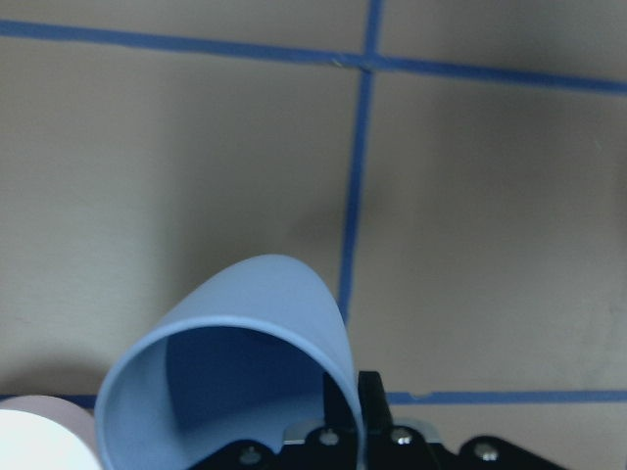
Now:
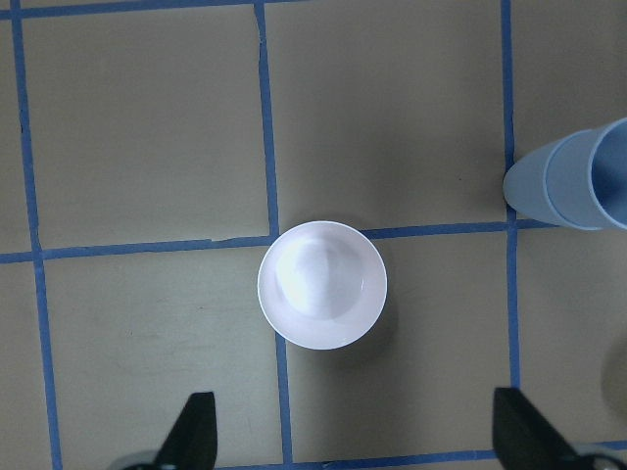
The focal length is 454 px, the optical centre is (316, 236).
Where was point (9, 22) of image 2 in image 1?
out of view
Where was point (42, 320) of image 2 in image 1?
out of view
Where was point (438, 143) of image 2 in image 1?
hidden
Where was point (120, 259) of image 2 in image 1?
out of view
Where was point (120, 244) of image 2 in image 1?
out of view
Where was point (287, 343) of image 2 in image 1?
out of view
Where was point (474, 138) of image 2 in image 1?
hidden
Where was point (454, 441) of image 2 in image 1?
out of view
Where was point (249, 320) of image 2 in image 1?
out of view
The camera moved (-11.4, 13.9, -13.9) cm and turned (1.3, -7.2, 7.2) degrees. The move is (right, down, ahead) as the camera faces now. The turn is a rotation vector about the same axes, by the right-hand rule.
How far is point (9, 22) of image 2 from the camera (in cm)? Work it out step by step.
Match in image 1: out of view, so can't triangulate
Depth by eye ≈ 44.6 cm
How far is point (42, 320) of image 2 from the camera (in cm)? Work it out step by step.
Match in image 1: out of view, so can't triangulate
Depth by eye ≈ 46.1 cm
